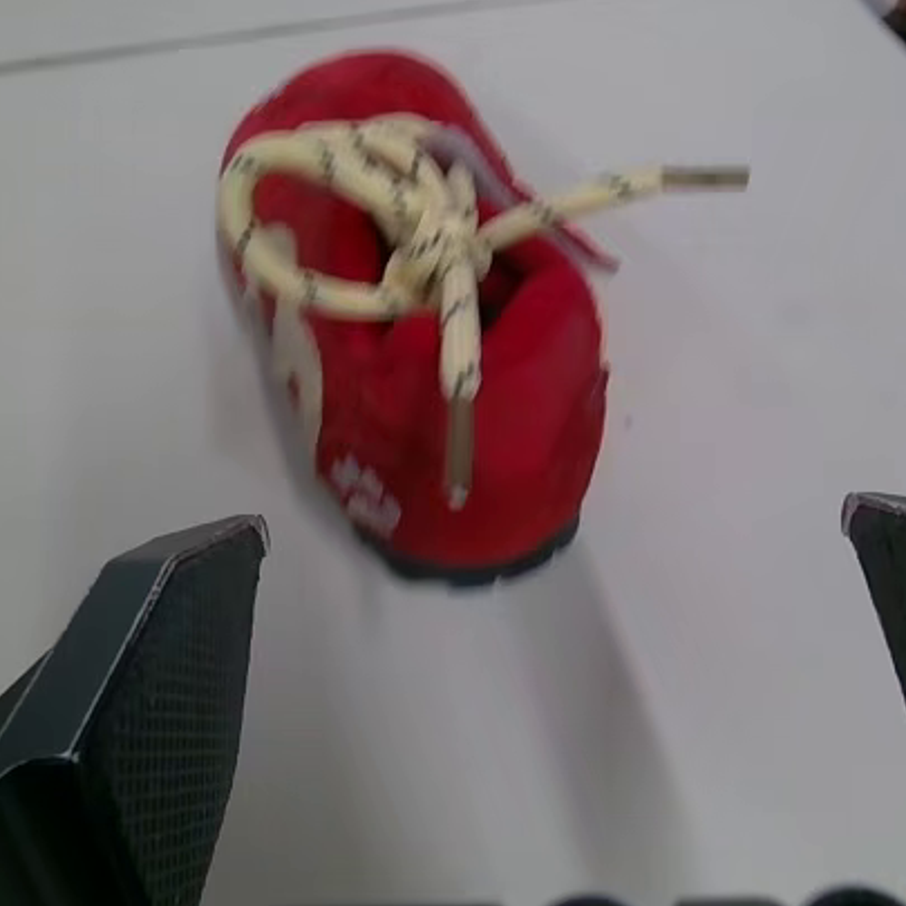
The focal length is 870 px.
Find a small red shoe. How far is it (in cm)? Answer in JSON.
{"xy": [428, 312], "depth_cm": 14.4}
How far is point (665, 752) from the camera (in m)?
0.160
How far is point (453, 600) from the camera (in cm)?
17.5
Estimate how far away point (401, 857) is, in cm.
14.8
